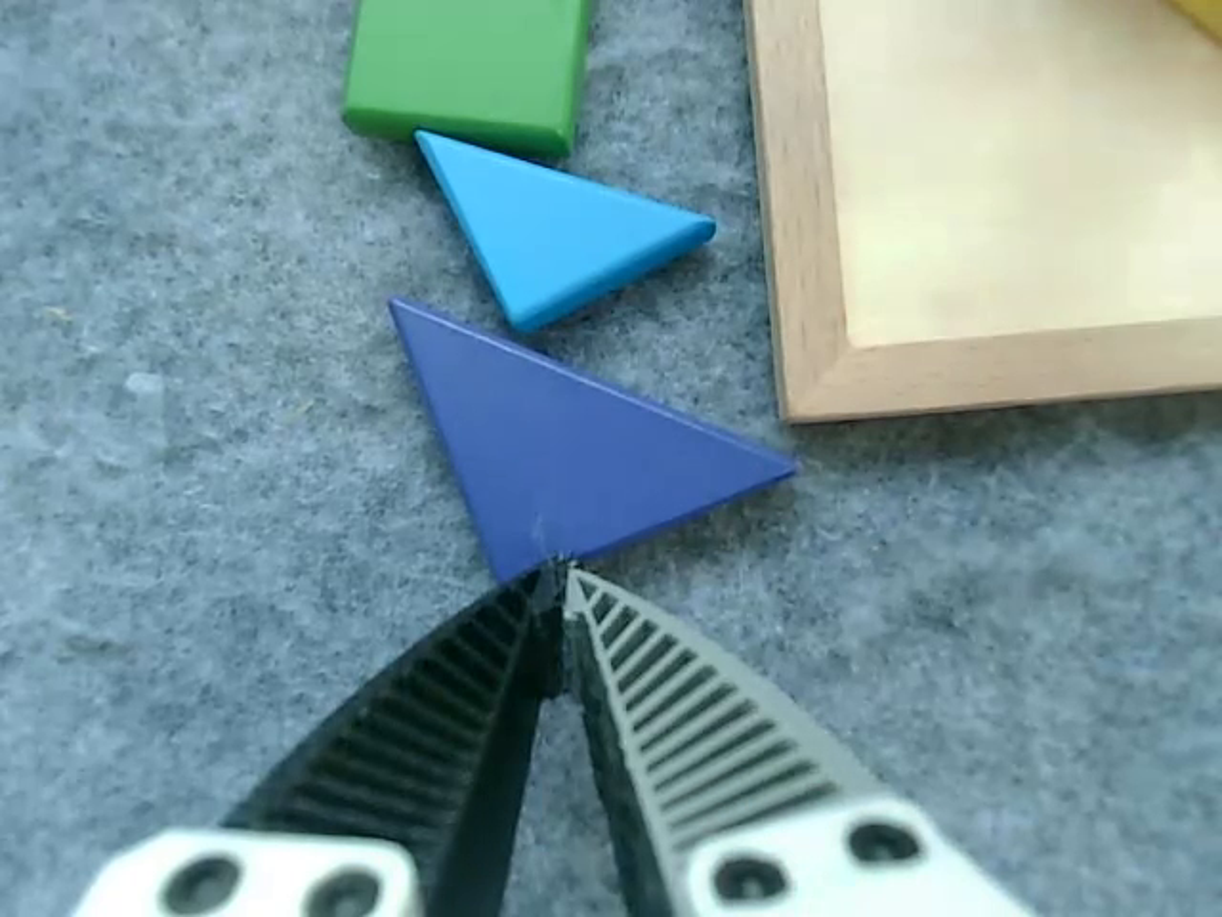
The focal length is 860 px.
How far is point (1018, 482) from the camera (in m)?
0.128
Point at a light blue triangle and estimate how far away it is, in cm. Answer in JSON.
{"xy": [554, 241], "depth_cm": 12.7}
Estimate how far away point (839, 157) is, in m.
0.131
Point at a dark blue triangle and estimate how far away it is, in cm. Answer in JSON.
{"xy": [562, 447], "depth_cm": 12.4}
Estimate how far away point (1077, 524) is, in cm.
12.8
